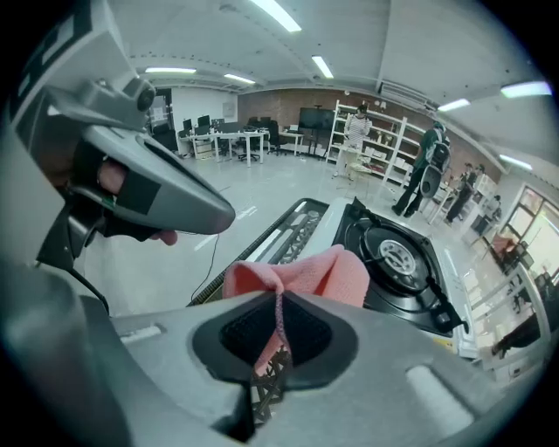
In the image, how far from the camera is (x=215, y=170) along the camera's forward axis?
2693 millimetres

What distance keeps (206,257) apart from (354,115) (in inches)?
136.49

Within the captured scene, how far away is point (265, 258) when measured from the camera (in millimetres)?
263

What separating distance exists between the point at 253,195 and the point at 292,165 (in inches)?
75.29

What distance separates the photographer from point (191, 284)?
0.799m

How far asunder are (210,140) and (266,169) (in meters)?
2.604

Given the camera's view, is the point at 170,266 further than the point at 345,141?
No

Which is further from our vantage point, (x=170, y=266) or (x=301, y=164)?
(x=301, y=164)

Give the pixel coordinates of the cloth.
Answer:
[300,272]

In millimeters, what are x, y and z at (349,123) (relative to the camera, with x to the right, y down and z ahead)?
(1427, -2102, 2139)

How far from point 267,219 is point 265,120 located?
15.894 feet

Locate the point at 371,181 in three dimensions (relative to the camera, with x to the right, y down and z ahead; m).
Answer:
(2.385, -1.156, 2.968)

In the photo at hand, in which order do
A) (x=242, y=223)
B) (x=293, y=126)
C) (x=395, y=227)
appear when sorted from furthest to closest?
(x=293, y=126)
(x=242, y=223)
(x=395, y=227)

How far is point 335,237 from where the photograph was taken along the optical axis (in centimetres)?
19.3

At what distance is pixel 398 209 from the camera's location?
67.40 inches

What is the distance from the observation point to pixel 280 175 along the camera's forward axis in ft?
8.414

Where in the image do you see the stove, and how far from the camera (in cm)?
(397,256), 17.3 cm

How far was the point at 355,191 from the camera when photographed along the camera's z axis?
2240 millimetres

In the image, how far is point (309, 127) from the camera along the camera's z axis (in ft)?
12.491
